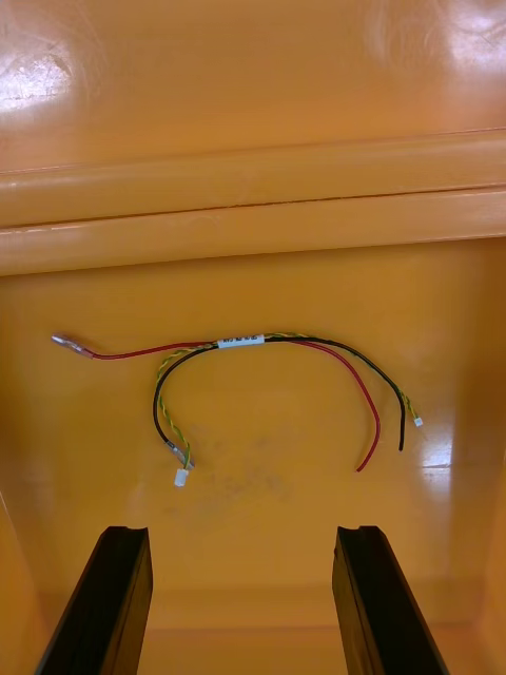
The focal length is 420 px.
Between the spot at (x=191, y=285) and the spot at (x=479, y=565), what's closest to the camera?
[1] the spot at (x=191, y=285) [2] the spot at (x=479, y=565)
[1]

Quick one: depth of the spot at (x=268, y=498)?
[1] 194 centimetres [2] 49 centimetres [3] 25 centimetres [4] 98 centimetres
[3]

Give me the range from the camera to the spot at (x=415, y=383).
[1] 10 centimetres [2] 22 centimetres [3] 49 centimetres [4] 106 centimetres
[2]

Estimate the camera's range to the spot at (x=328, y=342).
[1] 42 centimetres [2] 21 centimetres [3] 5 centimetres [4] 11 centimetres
[2]

